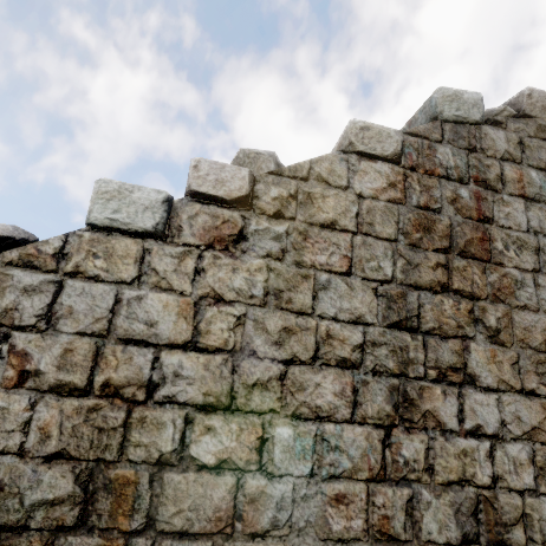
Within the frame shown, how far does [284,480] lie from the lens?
9.88 ft

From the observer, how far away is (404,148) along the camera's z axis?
4.58m

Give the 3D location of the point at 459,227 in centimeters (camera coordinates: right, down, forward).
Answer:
(211, -50, 440)

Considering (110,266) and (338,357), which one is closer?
(110,266)

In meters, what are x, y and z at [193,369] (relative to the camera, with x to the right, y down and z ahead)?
(-0.68, 0.83, 3.14)

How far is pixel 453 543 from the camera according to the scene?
3.17 meters

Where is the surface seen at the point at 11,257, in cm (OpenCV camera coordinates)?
(-215, -12, 308)

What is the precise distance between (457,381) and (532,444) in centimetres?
99

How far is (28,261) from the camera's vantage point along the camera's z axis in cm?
311

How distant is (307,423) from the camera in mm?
3223

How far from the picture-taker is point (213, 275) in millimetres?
3468

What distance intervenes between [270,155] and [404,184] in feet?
5.10

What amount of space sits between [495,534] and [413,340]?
189 cm

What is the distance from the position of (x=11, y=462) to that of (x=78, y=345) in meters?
0.94

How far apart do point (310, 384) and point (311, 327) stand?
0.53 m

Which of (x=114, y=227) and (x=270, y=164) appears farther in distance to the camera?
(x=270, y=164)

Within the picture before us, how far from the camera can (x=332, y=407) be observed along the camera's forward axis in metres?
3.33

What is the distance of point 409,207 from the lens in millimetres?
4313

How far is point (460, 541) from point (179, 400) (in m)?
2.80

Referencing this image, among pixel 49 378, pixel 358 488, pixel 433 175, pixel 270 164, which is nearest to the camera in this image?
pixel 49 378

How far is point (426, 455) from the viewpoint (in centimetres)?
340

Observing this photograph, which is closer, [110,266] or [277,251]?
[110,266]

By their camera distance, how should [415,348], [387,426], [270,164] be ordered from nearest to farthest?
1. [387,426]
2. [415,348]
3. [270,164]
